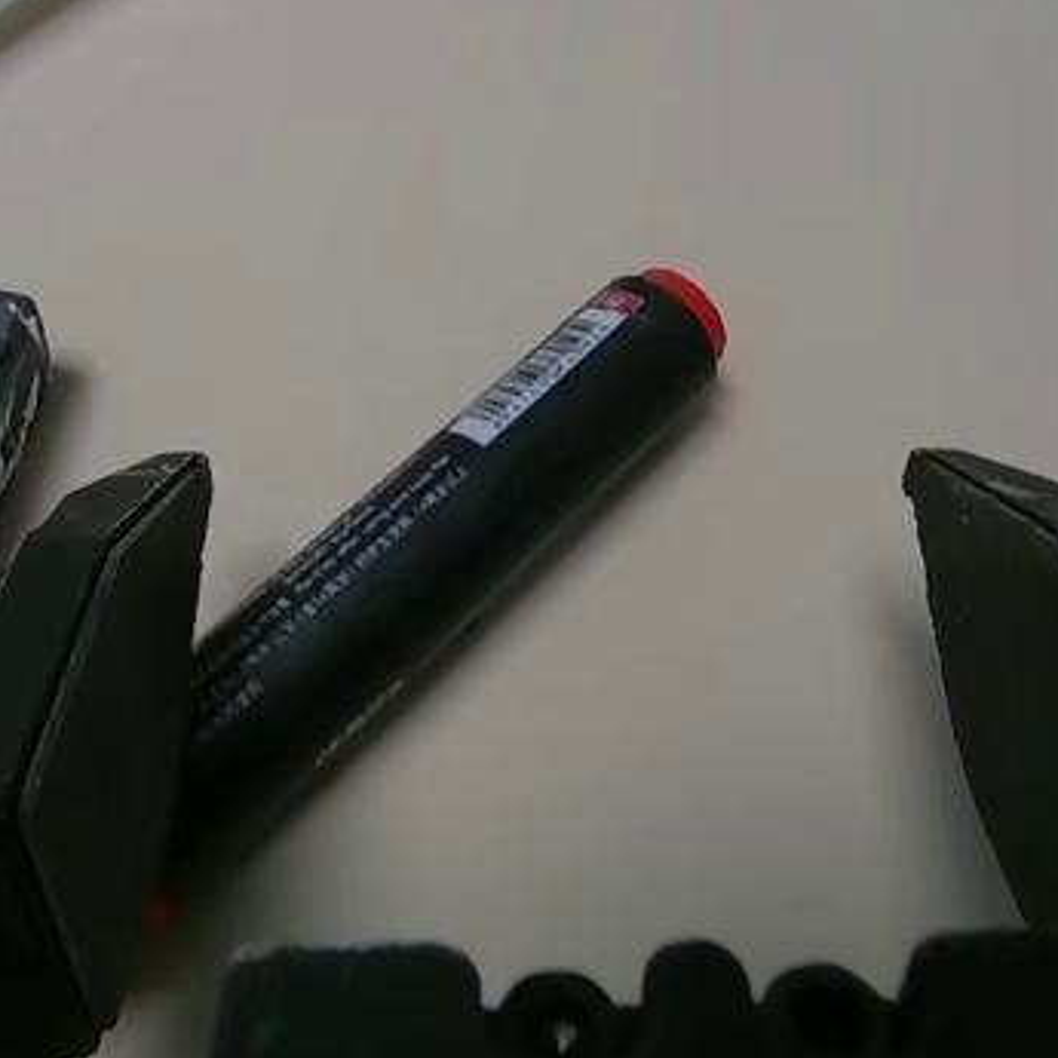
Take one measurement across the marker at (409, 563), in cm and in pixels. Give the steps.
Physical span ≈ 1.8 cm
Edges: (356, 507), (468, 625)
Span in pixels = √((468 − 356)² + (625 − 507)²) = 163 px
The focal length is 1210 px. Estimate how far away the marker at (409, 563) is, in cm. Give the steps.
Depth = focal length × physical span ÷ span in pixels = 1210 × 1.8 ÷ 163 = 13.4 cm
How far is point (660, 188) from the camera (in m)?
0.174
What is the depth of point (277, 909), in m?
0.123
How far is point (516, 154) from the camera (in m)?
0.174
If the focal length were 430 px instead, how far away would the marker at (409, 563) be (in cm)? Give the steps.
Depth = focal length × physical span ÷ span in pixels = 430 × 1.8 ÷ 163 = 4.7 cm
